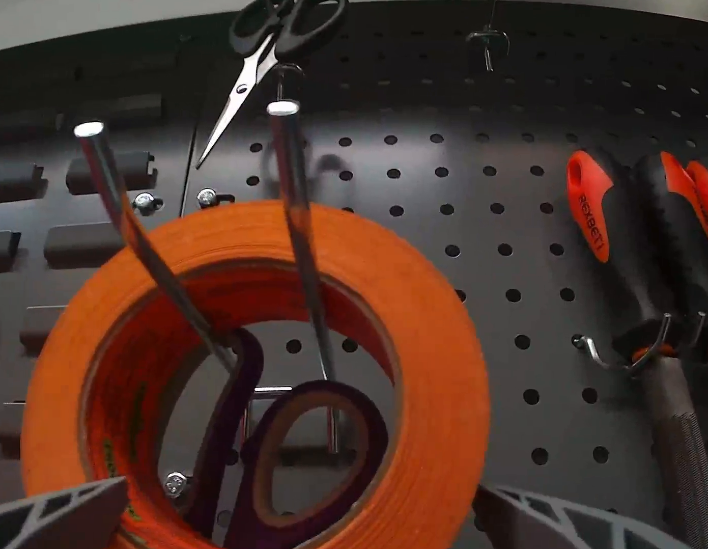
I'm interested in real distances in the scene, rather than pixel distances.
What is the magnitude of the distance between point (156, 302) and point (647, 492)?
197 mm

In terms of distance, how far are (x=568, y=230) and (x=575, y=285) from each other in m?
0.032

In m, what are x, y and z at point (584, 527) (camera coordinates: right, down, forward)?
(0.041, 0.042, 0.080)

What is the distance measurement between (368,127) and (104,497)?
250 millimetres

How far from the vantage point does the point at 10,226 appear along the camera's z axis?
26.2 centimetres

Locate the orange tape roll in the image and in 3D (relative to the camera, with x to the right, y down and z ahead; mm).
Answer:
[428, 363], at (16, 17, 101)

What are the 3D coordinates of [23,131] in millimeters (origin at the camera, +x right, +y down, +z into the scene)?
(-214, -100, 302)

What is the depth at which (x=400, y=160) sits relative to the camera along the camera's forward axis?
28.0 cm

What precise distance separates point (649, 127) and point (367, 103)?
166 millimetres

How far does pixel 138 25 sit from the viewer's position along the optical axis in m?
0.361

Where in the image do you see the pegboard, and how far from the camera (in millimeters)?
(534, 279), 239 millimeters

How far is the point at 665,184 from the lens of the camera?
0.772ft

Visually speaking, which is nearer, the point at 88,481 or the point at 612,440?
the point at 88,481

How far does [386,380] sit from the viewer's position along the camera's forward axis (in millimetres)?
212

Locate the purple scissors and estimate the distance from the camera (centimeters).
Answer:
(311, 455), 19.5 centimeters

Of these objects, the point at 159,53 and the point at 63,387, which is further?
the point at 159,53

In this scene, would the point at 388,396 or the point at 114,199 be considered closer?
the point at 114,199

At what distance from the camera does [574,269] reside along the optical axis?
24.2 centimetres

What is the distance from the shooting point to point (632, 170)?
259 millimetres

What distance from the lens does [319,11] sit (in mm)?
258
